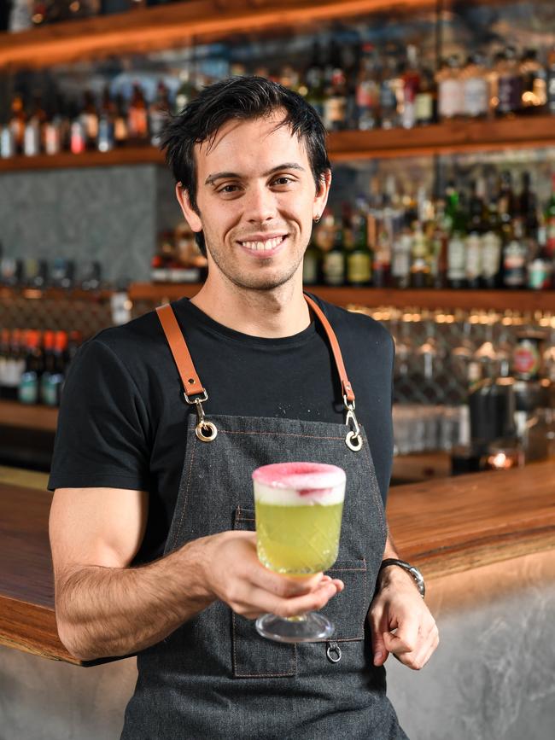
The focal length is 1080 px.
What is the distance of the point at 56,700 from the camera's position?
6.00 ft

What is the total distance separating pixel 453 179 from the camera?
13.5ft

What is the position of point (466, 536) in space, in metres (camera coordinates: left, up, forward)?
(-0.34, -0.30, 1.94)

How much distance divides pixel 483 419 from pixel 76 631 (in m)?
1.96

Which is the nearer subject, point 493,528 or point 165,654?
point 165,654

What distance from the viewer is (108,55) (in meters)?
5.05

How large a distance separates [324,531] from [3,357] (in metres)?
4.24

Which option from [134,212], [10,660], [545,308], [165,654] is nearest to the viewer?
[165,654]

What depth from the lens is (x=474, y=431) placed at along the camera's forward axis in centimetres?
315

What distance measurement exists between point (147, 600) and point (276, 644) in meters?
0.24

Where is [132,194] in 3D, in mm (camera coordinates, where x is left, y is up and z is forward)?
(642, 780, 4801)

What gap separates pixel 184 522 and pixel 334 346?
389 millimetres

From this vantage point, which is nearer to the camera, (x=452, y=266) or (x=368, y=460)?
(x=368, y=460)

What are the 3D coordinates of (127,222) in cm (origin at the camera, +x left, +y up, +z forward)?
(67, 66, 485)

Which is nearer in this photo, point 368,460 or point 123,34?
point 368,460

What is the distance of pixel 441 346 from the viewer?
163 inches

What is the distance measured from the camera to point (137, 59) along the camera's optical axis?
4934mm

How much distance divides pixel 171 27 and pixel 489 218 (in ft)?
5.05

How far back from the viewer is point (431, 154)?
13.6ft

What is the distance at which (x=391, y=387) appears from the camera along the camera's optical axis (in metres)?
1.77

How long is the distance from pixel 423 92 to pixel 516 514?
2194 mm

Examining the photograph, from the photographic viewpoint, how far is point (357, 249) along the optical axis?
161 inches

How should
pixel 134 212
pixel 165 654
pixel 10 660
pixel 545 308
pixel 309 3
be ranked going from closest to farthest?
pixel 165 654, pixel 10 660, pixel 545 308, pixel 309 3, pixel 134 212
